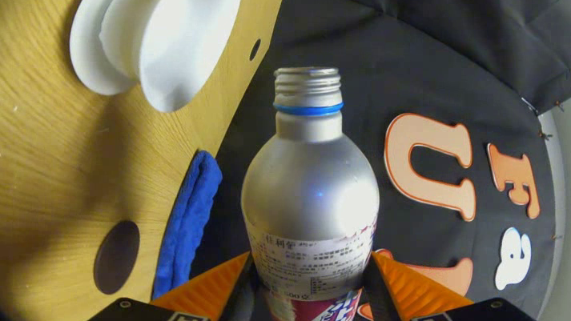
> Tell me the distance between the spot at (450, 53) and the spot at (364, 266). [inches]
around 33.5 inches
> The spot at (337, 171) or the spot at (450, 53): which one is farther away from the camera?
the spot at (450, 53)
> In the actual world, the spot at (343, 189) is how far from the spot at (287, 114)? [inches]
around 1.4 inches
> I want to know how far the spot at (412, 253) is from the camera. [inches]
around 17.4 inches
> What depth does the camera see the spot at (287, 114) at? [inches]
around 3.3 inches
> Where along the depth axis is the spot at (394, 16), counting from the camera? [inches]
around 23.8 inches
> Depth-wise, the spot at (343, 189) or the spot at (364, 266): which comes first?
the spot at (343, 189)
> Estimate how far the spot at (412, 253) lies from the spot at (394, 16) in the physical scene. [inches]
around 28.7 inches
